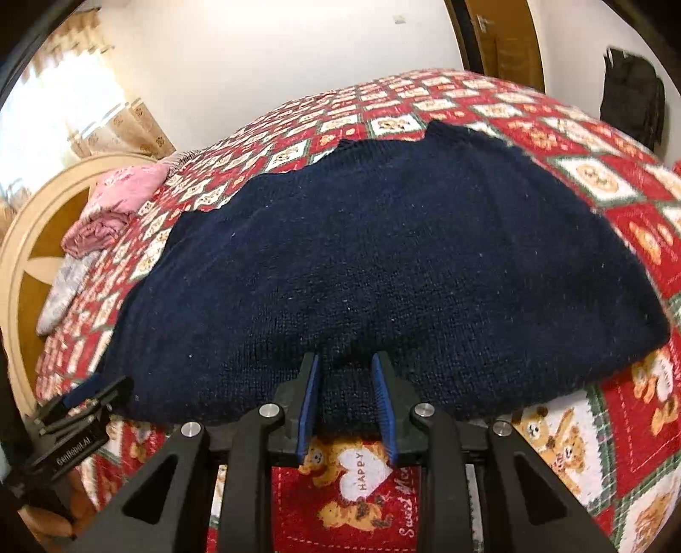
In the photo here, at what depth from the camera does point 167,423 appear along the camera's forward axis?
0.131 meters

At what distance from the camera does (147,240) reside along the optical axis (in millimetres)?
464

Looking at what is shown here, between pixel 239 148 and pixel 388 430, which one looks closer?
pixel 388 430

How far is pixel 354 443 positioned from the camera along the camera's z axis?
0.367ft

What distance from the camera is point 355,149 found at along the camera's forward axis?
0.242 meters

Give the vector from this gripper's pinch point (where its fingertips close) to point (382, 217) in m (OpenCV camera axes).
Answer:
(0.024, -0.084, 0.031)

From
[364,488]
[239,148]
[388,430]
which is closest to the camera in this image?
[388,430]

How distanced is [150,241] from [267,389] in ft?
1.746

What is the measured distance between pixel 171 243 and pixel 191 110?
6.838 ft

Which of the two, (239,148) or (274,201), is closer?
(274,201)

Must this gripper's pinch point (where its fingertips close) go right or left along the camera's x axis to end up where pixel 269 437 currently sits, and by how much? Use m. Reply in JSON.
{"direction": "left", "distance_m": 0.023}

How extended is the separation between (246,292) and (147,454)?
165 millimetres

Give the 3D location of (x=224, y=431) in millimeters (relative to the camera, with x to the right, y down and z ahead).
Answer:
(-38, 44, 69)

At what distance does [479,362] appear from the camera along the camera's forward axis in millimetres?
96

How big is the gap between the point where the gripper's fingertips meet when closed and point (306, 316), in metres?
0.032

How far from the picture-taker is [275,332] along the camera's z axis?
130 millimetres

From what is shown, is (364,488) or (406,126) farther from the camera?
(406,126)

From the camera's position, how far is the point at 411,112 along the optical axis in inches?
14.72

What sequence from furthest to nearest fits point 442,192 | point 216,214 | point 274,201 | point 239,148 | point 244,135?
point 244,135, point 239,148, point 216,214, point 274,201, point 442,192

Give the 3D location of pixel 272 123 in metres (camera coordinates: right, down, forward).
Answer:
(-0.261, -0.626, 0.798)

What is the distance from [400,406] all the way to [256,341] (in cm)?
8.3

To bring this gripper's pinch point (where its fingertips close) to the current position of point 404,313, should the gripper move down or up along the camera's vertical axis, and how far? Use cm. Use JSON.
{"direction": "up", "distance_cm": 2.7}

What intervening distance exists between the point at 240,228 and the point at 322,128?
1.176 ft

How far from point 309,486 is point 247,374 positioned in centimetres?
6.6

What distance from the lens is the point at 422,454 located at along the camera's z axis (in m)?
0.062

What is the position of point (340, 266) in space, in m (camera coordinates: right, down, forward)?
(-0.001, -0.015, 0.144)

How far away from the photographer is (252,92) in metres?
1.494
